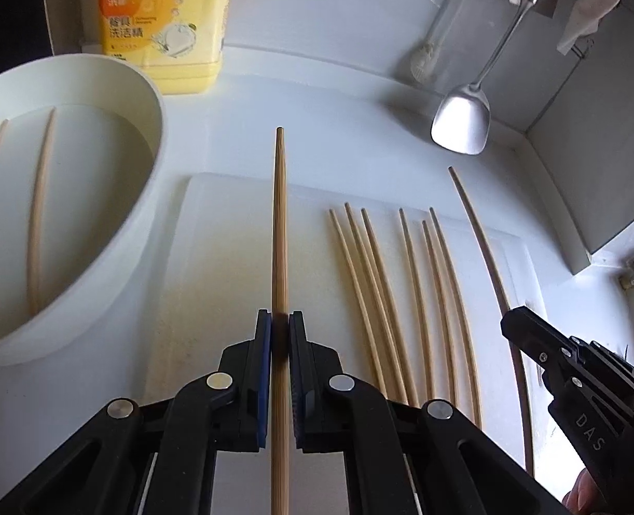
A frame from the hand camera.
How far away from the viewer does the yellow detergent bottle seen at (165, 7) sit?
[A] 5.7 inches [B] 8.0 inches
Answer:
[B]
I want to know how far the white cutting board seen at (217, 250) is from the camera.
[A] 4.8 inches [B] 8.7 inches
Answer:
[B]
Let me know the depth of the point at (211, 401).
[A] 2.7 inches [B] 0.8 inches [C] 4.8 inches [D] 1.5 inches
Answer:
[A]
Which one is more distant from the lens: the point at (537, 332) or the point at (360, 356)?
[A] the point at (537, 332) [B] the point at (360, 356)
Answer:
[B]
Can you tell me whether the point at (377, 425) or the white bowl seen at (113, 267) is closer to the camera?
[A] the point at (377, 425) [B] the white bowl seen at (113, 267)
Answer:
[A]
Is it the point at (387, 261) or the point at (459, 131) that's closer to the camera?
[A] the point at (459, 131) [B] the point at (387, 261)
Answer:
[B]
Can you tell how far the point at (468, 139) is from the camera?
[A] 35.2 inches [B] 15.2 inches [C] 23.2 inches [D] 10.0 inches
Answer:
[B]
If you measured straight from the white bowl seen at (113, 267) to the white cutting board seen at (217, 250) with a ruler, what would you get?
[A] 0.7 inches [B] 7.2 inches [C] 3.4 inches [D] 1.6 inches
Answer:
[C]
